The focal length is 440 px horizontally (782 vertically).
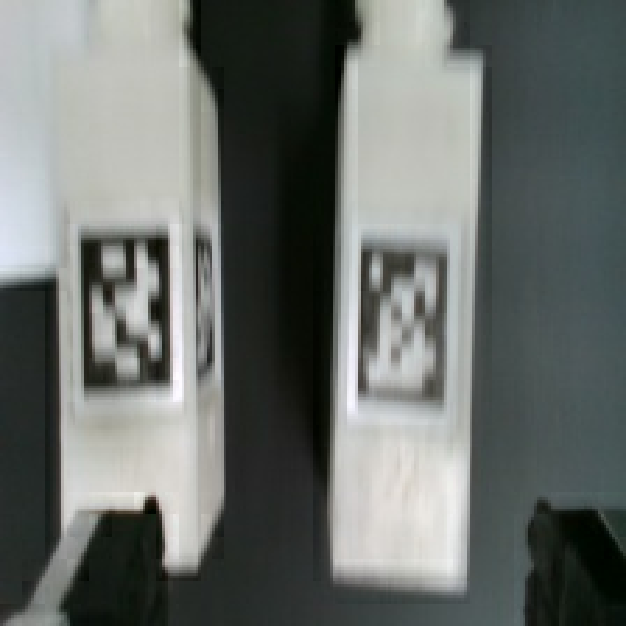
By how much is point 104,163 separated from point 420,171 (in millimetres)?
70

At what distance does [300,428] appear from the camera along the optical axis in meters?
0.130

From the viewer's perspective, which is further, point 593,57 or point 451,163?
point 593,57

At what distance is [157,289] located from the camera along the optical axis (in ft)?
0.322

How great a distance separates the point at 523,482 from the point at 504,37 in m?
0.074

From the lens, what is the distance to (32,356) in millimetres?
128

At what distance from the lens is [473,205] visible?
98 millimetres

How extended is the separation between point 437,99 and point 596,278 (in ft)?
0.227

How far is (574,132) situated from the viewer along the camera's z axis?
0.428 feet

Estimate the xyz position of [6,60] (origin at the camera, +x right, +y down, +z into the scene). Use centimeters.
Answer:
(-8.9, -4.0, 12.6)

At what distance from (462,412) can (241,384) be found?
6.3 cm

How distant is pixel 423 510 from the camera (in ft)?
0.327

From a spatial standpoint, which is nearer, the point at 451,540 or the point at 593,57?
the point at 451,540

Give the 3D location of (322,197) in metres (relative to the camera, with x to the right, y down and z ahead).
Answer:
(0.002, -0.018, 0.129)

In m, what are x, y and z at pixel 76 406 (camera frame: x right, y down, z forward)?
(-0.053, 0.012, 0.098)

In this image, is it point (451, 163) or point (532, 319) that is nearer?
point (451, 163)

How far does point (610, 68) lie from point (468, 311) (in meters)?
0.074

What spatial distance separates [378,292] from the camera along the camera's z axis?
0.098 meters

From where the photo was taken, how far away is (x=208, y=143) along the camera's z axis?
11.5 centimetres

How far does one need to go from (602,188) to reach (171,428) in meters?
0.126

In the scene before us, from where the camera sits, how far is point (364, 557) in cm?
9.9
